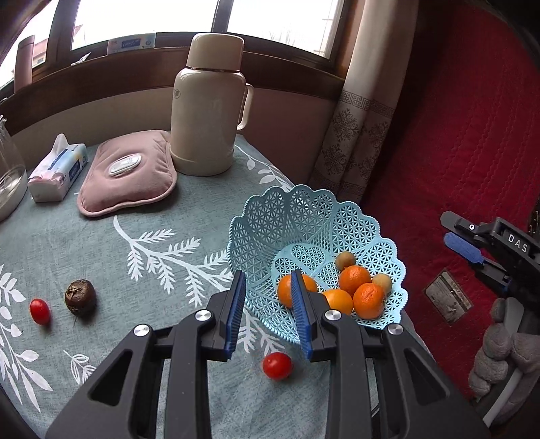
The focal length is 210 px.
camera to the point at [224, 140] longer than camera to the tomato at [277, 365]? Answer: Yes
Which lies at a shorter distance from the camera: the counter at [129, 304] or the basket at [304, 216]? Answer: The counter
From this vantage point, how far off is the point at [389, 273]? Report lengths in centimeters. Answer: 22.9 cm
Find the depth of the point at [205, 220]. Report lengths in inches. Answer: 10.7 in
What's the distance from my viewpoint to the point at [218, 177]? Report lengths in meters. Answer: 0.353 m
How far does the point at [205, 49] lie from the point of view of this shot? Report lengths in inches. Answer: 8.4 in
